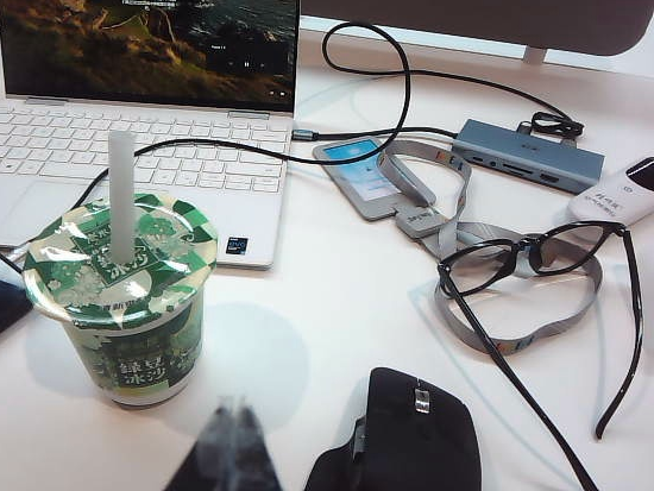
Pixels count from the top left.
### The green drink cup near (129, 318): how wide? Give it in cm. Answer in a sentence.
The width across the green drink cup near (129, 318) works out to 8cm.

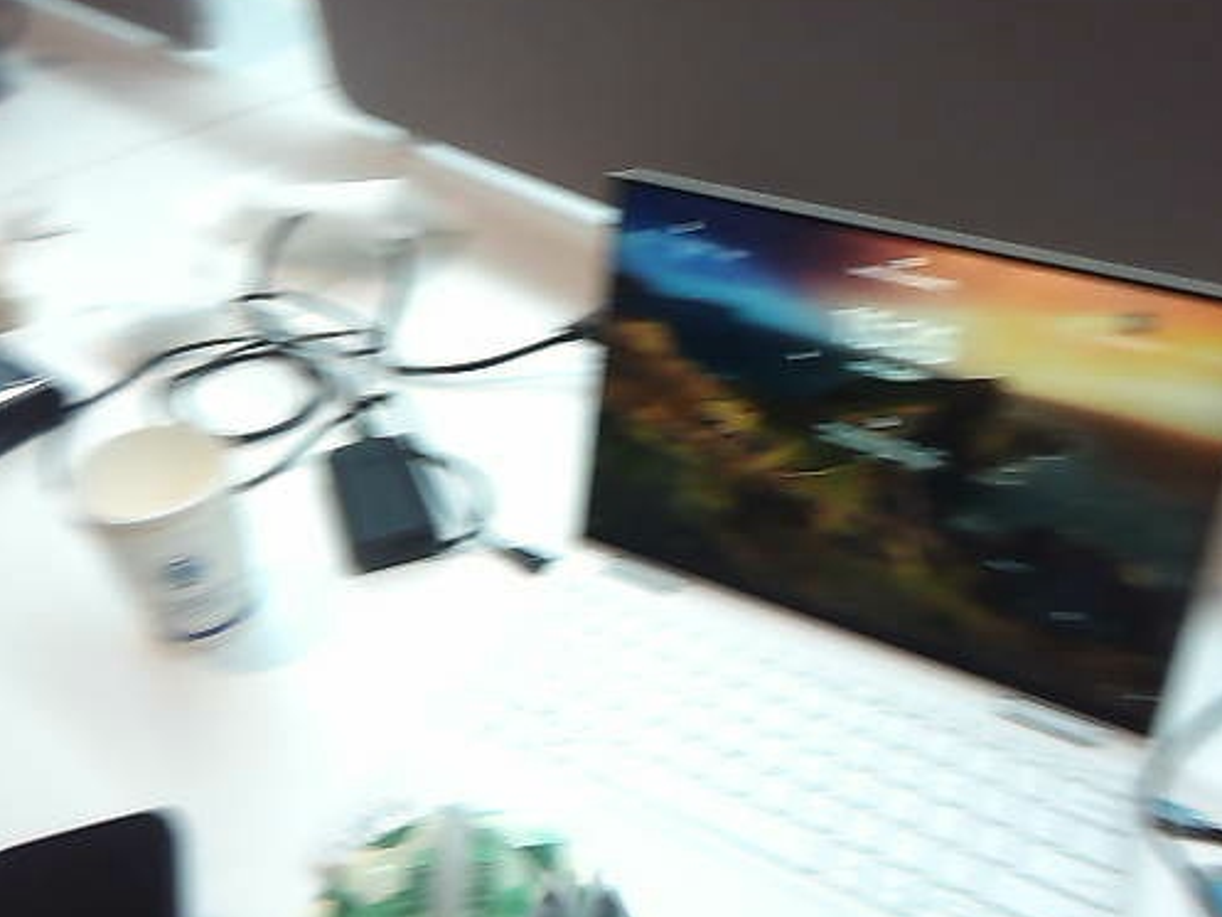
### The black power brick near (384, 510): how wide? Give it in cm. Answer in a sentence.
The width across the black power brick near (384, 510) works out to 4cm.

